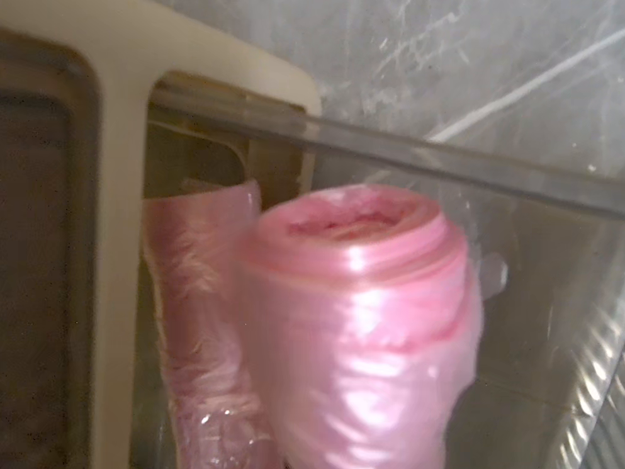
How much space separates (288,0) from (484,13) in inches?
2.46

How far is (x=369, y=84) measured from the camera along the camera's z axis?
13.4 centimetres

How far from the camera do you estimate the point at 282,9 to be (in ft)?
0.468

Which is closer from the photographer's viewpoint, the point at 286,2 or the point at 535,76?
the point at 535,76

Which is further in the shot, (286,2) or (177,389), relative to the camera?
(286,2)

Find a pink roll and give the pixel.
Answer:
[359, 336]

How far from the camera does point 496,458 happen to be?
136 mm

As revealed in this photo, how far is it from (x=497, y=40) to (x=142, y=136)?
99 millimetres

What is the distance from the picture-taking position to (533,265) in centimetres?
12.2

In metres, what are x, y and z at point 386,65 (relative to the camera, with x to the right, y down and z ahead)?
(0.024, -0.049, 0.131)

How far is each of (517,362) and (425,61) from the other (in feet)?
0.303

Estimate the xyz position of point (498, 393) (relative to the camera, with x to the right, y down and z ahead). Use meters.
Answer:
(0.061, 0.049, 0.132)

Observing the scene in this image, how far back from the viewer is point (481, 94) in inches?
4.74

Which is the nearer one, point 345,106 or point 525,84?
point 525,84

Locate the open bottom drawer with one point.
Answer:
(562,191)

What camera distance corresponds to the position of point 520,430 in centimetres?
13.0

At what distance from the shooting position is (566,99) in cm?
11.1

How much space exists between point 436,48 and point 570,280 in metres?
0.076

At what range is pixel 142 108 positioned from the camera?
0.230 feet
